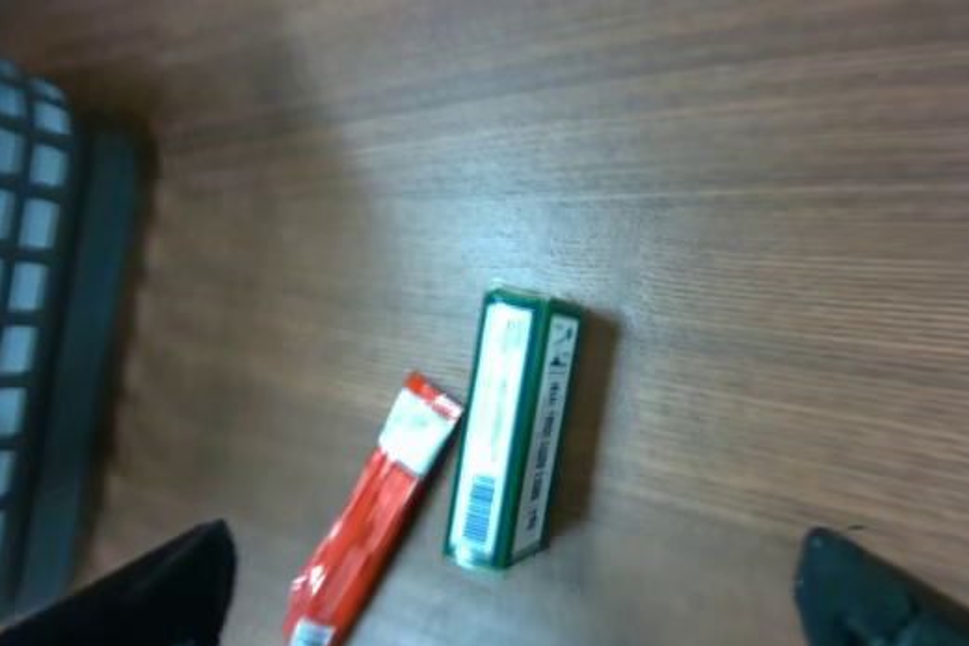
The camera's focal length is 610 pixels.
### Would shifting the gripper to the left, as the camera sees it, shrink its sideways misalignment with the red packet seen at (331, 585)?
yes

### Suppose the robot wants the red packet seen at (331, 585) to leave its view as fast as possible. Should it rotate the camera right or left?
right

